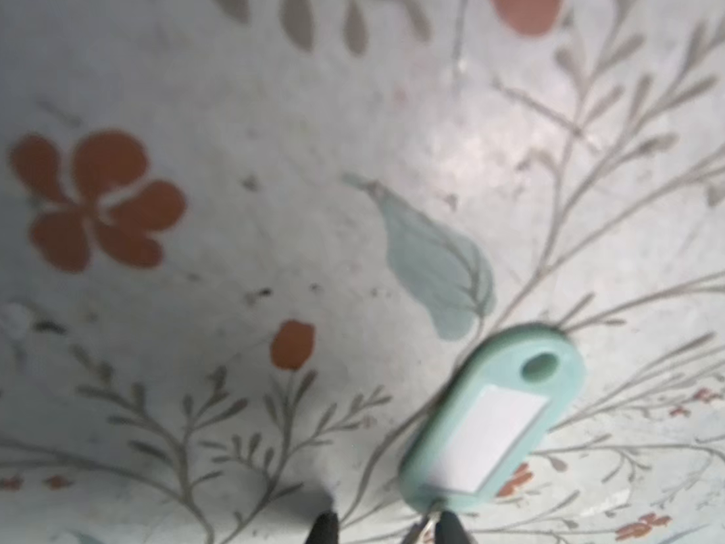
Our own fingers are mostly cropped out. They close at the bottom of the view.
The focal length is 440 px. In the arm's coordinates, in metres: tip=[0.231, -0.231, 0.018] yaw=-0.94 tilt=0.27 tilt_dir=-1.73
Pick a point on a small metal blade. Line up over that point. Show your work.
Small metal blade: pixel (410, 540)
Spot straight below the gripper: (373, 507)
Offset right in the image ≈ 0.010 m
Offset up in the image ≈ -0.016 m
Image right, in the arm's axes = (cos(yaw), sin(yaw)) = (cos(-0.94), sin(-0.94)) = (0.590, -0.808)
Image up, in the arm's axes = (-sin(yaw), cos(yaw)) = (0.808, 0.590)
Move = offset right × image right + offset up × image up = 0.010 × (0.590, -0.808) + (-0.016) × (0.808, 0.590) = (-0.007, -0.018) m
New position = tip + move = (0.231, -0.231) + (-0.007, -0.018) = (0.224, -0.249) m
Length of the move = √((-0.007)² + (-0.018)²) = 0.019 m
Lined up before moving (within 0.02 m)? 0.019 < 0.02, so yes
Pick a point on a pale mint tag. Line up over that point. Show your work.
Pale mint tag: pixel (494, 421)
Spot straight below the gripper: (373, 507)
Offset right in the image ≈ 0.024 m
Offset up in the image ≈ 0.027 m
Image right, in the arm's axes = (cos(yaw), sin(yaw)) = (cos(-0.94), sin(-0.94)) = (0.590, -0.808)
Image up, in the arm's axes = (-sin(yaw), cos(yaw)) = (0.808, 0.590)
Move = offset right × image right + offset up × image up = 0.024 × (0.590, -0.808) + 0.027 × (0.808, 0.590) = (0.036, -0.003) m
New position = tip + move = (0.231, -0.231) + (0.036, -0.003) = (0.267, -0.234) m
Length of the move = √(0.036² + (-0.003)²) = 0.036 m
Lined up before moving (within 0.02 m)? 0.036 ≥ 0.02, so no
